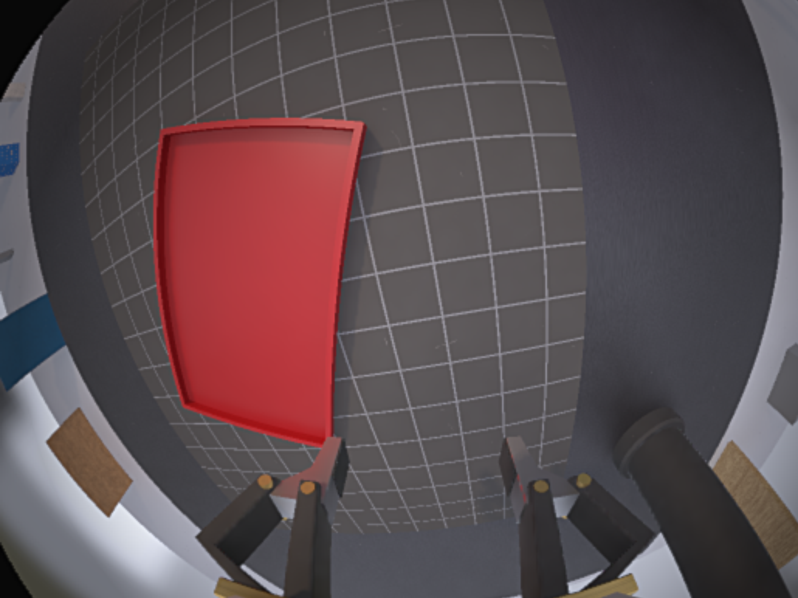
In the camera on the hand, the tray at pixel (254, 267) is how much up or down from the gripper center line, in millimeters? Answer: 52 millimeters up
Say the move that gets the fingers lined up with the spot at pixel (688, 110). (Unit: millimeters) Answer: 198 millimeters to the right; 181 millimeters up
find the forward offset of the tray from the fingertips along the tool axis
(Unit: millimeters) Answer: 92 millimeters
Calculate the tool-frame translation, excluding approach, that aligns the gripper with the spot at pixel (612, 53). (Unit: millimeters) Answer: 124 millimeters to the right; 202 millimeters up
